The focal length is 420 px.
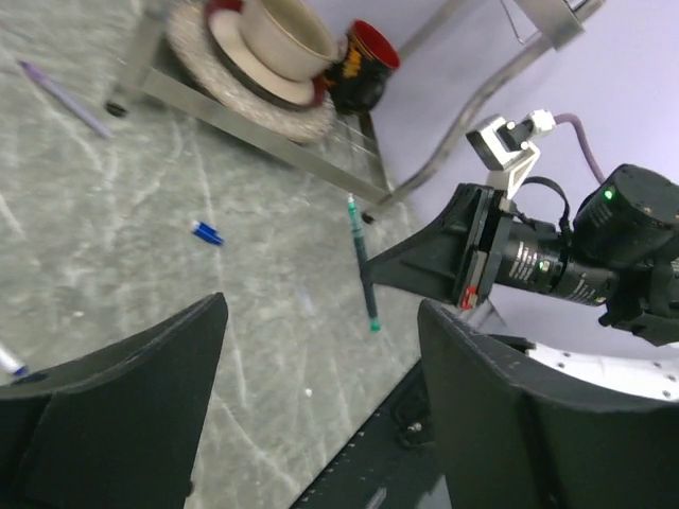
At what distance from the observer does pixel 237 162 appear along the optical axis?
0.54m

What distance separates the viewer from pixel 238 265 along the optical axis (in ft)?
1.57

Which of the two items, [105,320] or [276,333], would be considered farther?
[276,333]

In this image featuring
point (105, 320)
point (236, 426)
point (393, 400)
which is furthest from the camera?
point (393, 400)

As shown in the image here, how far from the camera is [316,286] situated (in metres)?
0.54

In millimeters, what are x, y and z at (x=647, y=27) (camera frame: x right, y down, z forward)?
(424, -316, 564)

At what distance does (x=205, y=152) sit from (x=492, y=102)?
0.48 metres

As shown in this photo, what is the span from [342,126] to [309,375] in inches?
16.77

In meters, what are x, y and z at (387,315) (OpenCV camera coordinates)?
(0.073, 0.086, 0.613)

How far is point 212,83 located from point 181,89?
0.230ft

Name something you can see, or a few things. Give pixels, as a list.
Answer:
- slim teal-green pen (359,242)

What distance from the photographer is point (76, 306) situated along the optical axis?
353 mm

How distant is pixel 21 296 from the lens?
1.084 feet

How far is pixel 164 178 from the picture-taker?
0.46 m

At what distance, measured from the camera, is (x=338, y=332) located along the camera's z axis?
0.54 metres

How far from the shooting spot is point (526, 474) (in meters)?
0.07

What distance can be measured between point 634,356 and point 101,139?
862mm

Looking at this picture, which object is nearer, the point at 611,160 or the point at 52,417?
the point at 52,417
